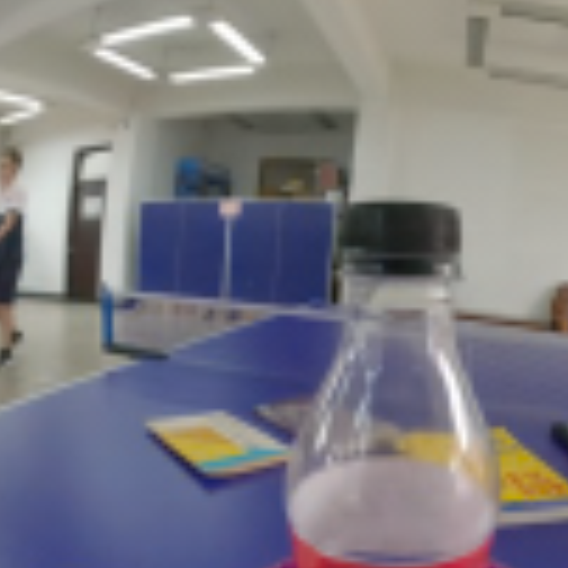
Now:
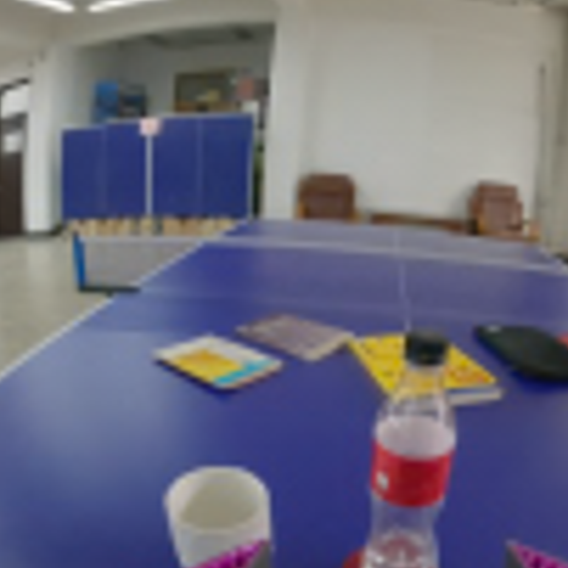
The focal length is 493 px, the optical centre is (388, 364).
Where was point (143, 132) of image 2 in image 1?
[222, 212]
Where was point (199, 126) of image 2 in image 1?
[279, 211]
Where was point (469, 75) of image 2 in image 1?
[550, 170]
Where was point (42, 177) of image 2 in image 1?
[119, 246]
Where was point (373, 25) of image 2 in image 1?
[455, 116]
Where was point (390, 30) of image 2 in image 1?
[471, 122]
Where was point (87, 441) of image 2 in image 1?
[27, 508]
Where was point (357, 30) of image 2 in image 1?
[438, 122]
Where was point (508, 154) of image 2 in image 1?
out of view
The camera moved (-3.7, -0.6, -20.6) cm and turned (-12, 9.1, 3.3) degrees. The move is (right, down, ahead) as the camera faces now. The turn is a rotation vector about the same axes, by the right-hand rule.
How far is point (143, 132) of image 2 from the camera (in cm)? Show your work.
Match in image 1: (222, 212)
Lens distortion: too large to triangulate
Estimated depth ≈ 550.2 cm
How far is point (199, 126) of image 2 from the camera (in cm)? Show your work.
Match in image 1: (279, 211)
Lens distortion: too large to triangulate
Estimated depth ≈ 551.9 cm
